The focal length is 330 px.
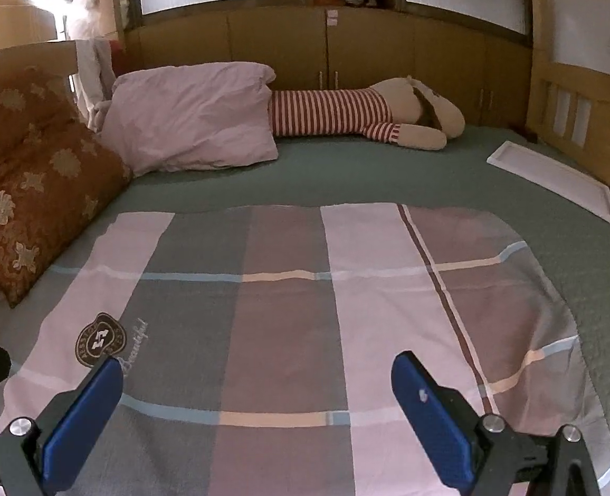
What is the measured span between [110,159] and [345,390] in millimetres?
683

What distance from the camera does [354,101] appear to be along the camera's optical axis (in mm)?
958

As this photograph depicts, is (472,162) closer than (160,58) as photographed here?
Yes

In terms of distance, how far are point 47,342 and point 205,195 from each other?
16.91 inches

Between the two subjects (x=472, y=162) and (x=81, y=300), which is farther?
(x=472, y=162)

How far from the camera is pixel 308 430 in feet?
0.867

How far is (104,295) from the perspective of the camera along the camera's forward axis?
0.398 meters

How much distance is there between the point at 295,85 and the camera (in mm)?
1214

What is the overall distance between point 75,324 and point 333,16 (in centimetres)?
133.0

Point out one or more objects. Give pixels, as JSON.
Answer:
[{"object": "white flat panel", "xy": [553, 175]}]

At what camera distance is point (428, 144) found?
2.970 feet

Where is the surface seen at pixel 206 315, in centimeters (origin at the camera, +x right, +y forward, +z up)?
(-12.0, 38.0, -8.2)

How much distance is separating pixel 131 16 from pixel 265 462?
1589 mm

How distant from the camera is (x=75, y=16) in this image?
0.844 m

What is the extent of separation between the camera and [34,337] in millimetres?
317

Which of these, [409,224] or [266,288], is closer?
[266,288]

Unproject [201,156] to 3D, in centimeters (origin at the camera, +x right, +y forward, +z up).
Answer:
(-24.8, 75.0, 22.9)

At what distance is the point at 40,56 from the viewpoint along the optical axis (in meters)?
0.542
